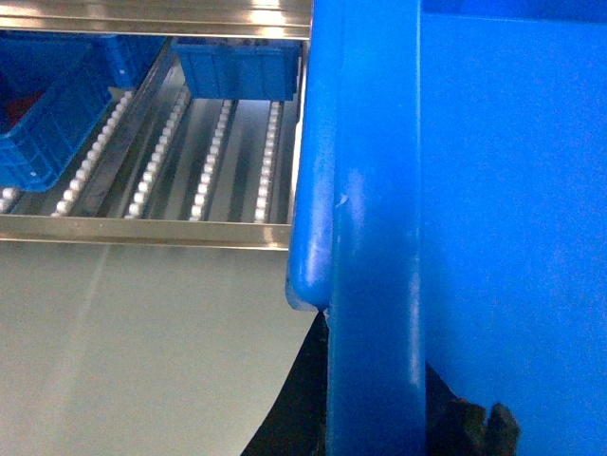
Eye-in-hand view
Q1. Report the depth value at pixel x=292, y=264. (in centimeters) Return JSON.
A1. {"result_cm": 8.0}

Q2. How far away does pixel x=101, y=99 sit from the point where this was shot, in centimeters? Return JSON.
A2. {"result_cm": 108.2}

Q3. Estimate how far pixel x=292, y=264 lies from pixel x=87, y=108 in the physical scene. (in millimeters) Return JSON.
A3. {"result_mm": 1166}

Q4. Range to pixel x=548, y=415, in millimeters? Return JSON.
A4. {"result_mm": 197}

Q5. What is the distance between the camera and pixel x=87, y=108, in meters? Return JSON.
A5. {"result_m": 1.019}

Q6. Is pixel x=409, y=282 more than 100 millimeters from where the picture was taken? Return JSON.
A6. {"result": false}

